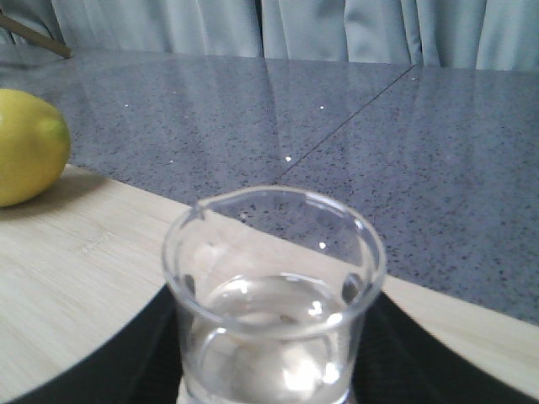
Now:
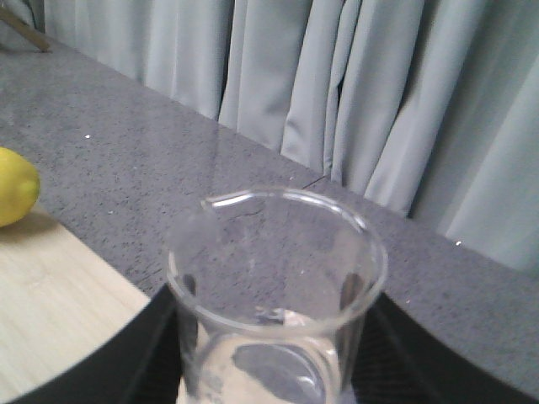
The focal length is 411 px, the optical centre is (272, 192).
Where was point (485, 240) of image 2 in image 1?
out of view
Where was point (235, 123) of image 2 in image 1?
[284, 50]
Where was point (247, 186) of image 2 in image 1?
[323, 98]
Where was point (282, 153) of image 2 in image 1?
[351, 60]
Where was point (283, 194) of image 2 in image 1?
moved
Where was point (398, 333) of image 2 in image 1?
on the gripper
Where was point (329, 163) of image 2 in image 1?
[417, 45]
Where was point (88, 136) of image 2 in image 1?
[126, 105]
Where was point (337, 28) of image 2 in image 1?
out of view
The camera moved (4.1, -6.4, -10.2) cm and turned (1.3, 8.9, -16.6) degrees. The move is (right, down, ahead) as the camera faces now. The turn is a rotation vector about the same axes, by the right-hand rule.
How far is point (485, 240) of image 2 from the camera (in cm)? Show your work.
Match in image 1: out of view, so can't triangulate
Estimated depth ≈ 47.1 cm
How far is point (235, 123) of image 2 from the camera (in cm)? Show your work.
Match in image 1: (284, 50)
Lens distortion: small
With the camera's turn undone = (284, 50) rotated by (-1.3, -8.9, 16.6) degrees = (260, 60)
Parallax in y = 60 - 123 = -63 px
Pixels from centre = 60 - 192 = -132 px
Depth = (focal length · move down - pixels from centre · move ahead) / parallax = (411 · (-6.4) - (-132) · (-10.2)) / (-63) = (-2630.4 - 1346.4) / (-63) = -3976.8 / (-63) = 63.1 cm
